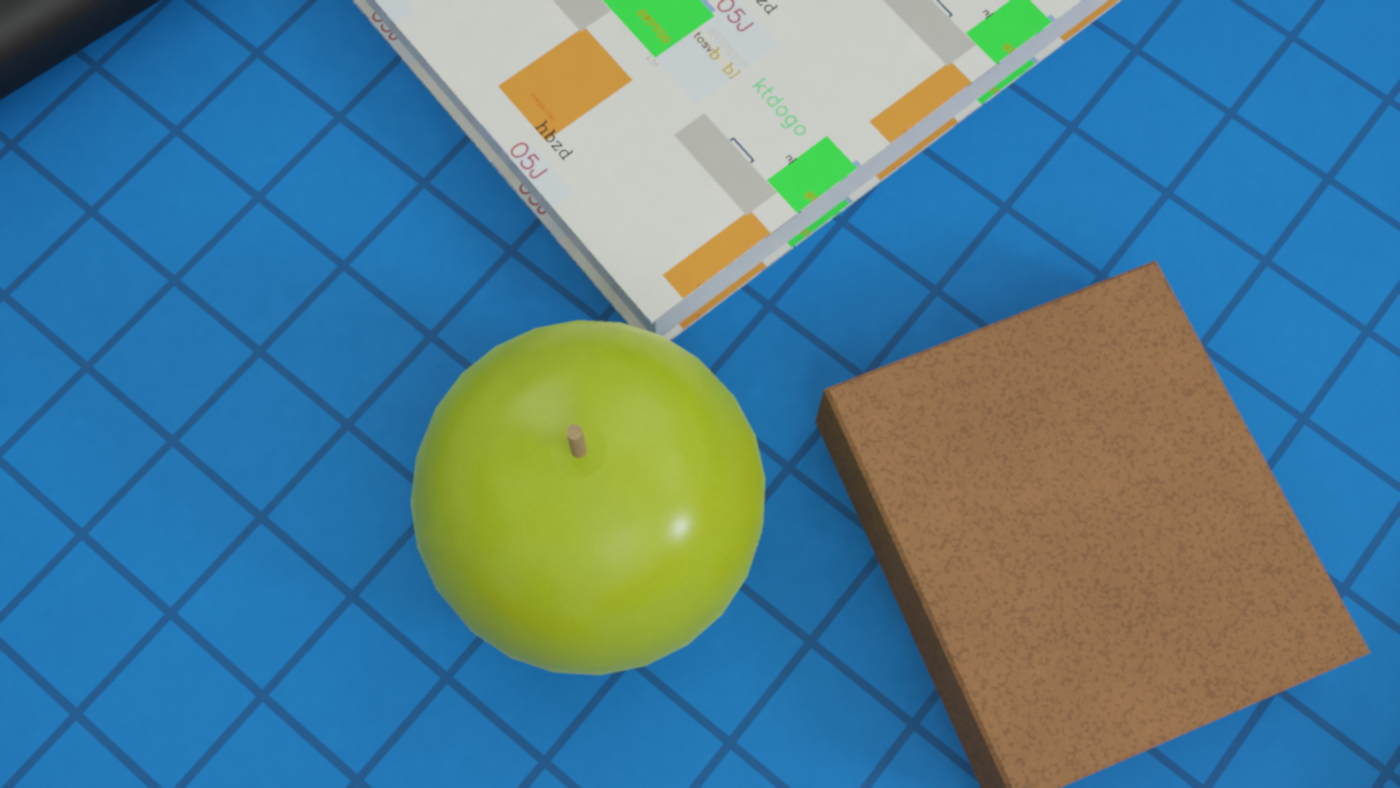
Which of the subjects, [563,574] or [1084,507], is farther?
[1084,507]

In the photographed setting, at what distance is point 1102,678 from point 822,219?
11.1 centimetres

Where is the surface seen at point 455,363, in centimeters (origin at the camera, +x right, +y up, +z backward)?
(-5.0, 0.6, -31.0)

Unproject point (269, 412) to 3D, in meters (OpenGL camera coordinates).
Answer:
(-0.087, -0.004, -0.306)

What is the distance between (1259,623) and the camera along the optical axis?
0.891ft

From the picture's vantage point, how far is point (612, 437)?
0.803 feet

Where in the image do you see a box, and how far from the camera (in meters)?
[1082,533], 0.277 meters

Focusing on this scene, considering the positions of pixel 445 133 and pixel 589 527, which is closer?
pixel 589 527

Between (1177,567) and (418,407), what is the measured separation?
15.0 centimetres

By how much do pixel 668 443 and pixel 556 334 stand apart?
0.030 m

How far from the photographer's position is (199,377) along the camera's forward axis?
308mm

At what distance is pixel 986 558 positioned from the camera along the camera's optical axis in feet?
0.902

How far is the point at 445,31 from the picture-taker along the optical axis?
31.4 cm

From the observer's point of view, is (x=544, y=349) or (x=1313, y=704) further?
(x=1313, y=704)

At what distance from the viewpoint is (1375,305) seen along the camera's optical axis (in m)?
0.315

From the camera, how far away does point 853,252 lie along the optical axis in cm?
31.8

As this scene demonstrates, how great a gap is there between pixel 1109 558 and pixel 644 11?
14.5 cm

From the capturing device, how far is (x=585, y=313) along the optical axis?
0.313 m
